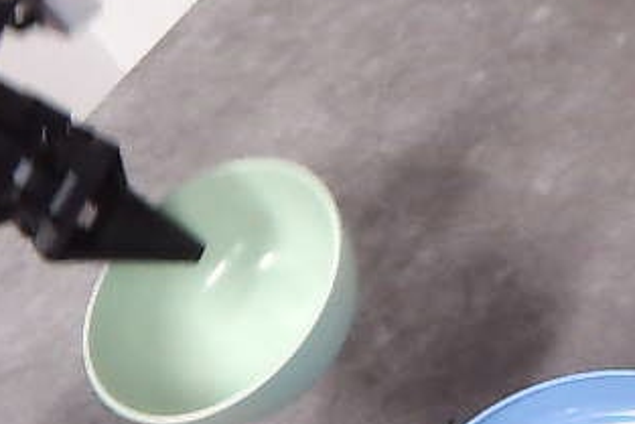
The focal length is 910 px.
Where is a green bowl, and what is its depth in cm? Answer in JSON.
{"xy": [214, 341], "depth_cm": 45.8}
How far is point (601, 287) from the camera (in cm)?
49.0
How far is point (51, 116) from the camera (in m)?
0.388
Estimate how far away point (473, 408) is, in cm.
47.5
